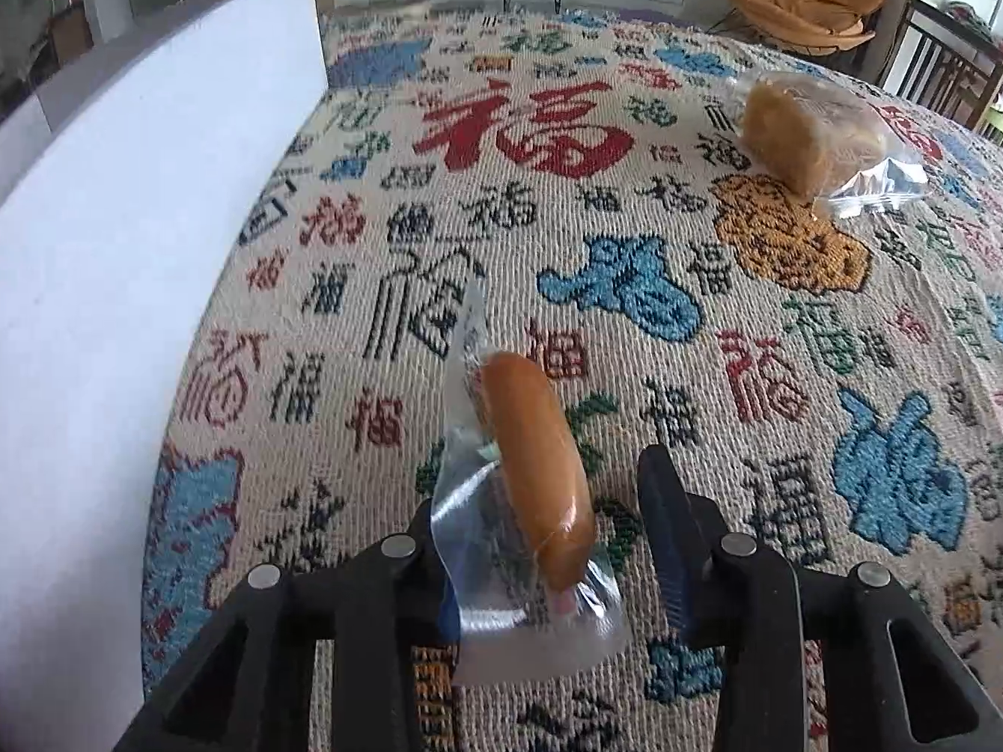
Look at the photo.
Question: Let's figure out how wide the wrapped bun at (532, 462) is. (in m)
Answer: 0.018 m

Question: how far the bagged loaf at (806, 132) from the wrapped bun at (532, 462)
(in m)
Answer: 0.211 m

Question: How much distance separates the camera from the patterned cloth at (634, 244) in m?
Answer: 0.193 m

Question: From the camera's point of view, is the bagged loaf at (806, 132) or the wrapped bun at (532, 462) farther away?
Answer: the bagged loaf

